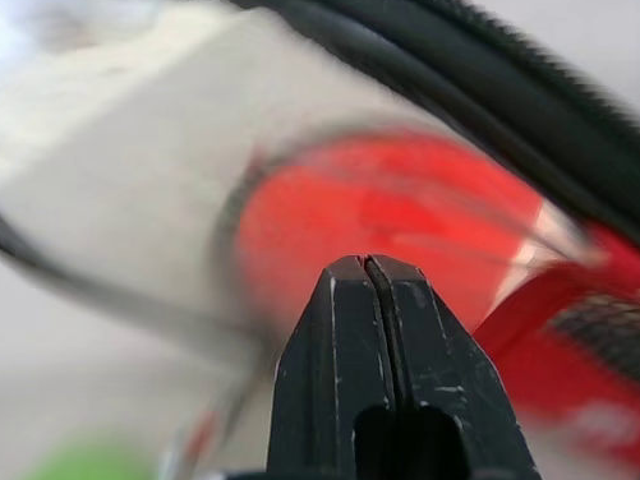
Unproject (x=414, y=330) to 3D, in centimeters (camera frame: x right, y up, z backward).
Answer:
(1.3, -1.2, -6.9)

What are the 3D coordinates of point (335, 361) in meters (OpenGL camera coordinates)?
(0.002, -0.015, -0.064)

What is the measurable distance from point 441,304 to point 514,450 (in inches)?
0.92

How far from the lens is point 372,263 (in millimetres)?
88

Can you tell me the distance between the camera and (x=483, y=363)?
6.7 cm

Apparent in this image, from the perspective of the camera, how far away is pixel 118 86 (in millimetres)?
455

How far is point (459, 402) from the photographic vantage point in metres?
0.061

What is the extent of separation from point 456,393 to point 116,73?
0.497 meters

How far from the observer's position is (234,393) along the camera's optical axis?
206 mm

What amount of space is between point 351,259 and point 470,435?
4.1 centimetres

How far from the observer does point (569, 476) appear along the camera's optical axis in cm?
13.6

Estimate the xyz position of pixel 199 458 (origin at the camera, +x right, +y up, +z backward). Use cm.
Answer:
(-4.5, -8.2, -18.9)

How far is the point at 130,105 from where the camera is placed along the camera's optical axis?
0.425m

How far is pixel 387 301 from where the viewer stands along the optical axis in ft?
0.245

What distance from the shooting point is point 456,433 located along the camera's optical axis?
0.192 feet
